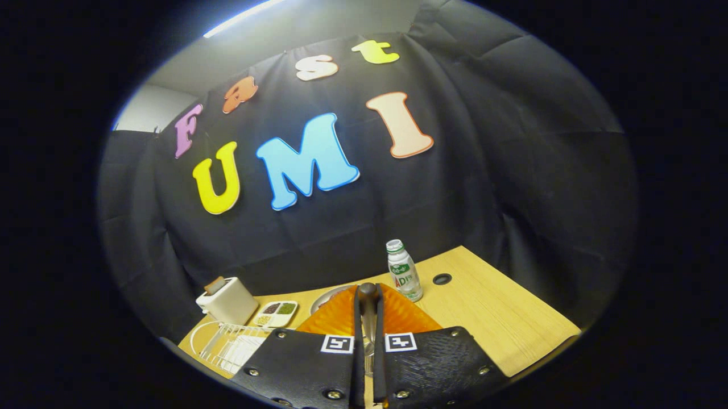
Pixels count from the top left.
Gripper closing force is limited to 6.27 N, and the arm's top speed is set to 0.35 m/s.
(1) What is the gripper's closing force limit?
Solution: The gripper's closing force is limited to 6.27 N.
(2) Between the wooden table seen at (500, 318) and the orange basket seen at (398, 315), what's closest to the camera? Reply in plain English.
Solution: When the wooden table seen at (500, 318) and the orange basket seen at (398, 315) are compared by distance to the camera, the closer is the orange basket.
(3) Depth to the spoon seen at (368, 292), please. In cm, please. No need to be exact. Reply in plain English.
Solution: The spoon seen at (368, 292) is at a depth of 11 centimeters.
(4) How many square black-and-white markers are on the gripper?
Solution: There are two square markers on the gripper.
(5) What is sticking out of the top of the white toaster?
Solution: A brown slice, like toast
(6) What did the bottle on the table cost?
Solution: Can't tell from the photo
